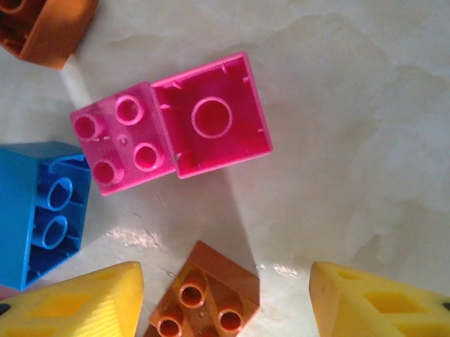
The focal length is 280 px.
Of the small orange studded plastic brick at <211, 300> and the blue lego at <44, 175>, which would the gripper's fingertips have to travel farther to reach?
Answer:
blue lego
Which is it in the photo: is the small orange studded plastic brick at <211, 300> up or down from the pink lego at <117, 130>?
Answer:
down
For the pink lego at <117, 130>, the stationary target, which direction must the small orange studded plastic brick at <211, 300> be moved horizontally in the image?
Answer:
left
